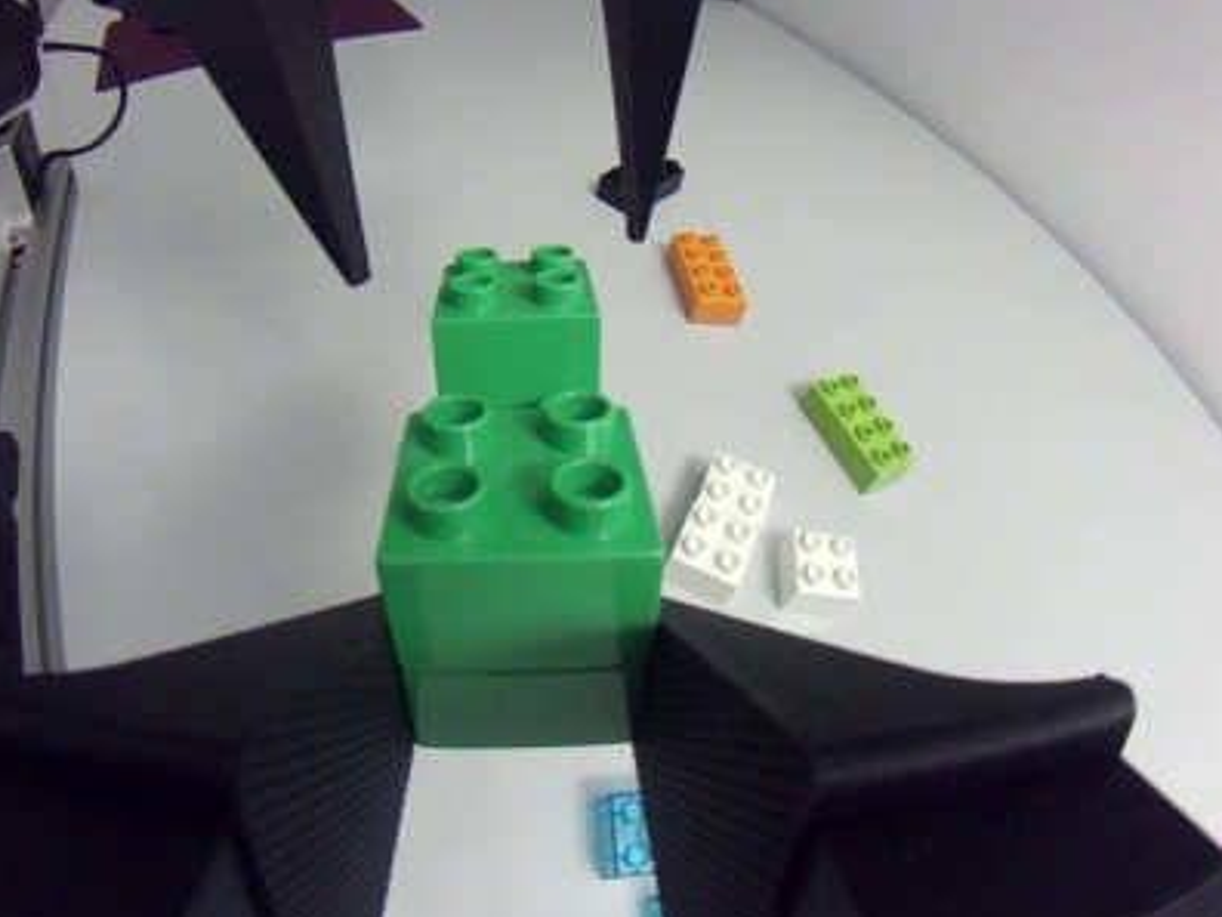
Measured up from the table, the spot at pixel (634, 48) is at 0.215 m.
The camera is 0.260 m above the table.
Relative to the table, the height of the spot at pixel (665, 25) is 0.221 m.
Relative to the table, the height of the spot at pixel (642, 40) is 0.217 m.
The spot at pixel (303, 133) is 0.193 m above the table.
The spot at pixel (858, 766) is 0.222 m above the table.
